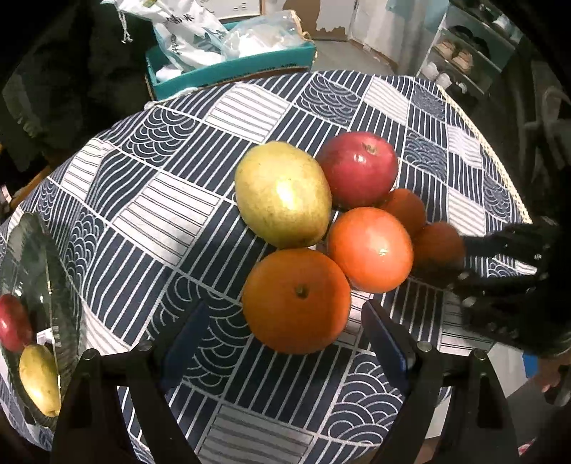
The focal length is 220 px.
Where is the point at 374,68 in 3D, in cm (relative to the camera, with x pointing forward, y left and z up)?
(100.3, -58.6, 112.1)

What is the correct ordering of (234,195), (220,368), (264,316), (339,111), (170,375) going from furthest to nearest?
(339,111) → (234,195) → (220,368) → (264,316) → (170,375)

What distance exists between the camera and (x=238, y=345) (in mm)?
142

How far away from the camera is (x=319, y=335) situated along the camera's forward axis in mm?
109

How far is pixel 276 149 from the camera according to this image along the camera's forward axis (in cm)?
13.8

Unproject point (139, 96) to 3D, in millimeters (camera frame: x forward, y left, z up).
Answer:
(405, 401, 399)

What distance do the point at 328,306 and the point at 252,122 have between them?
0.20m

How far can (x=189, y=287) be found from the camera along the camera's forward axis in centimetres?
15.1

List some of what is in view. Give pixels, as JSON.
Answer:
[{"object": "small red fruit", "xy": [13, 321]}, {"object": "glass plate", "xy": [46, 257]}, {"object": "small yellow fruit", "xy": [39, 378]}]

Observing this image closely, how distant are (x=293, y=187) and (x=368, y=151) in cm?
7.6

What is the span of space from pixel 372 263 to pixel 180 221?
0.15 metres

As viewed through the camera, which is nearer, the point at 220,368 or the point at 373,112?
the point at 220,368

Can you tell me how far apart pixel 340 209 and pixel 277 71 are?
14.83 inches

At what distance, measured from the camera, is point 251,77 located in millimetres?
349

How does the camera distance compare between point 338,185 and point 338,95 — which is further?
point 338,95

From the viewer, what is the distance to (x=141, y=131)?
7.44 inches

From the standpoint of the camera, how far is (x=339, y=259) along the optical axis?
135 mm

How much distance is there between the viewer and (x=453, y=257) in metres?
0.14
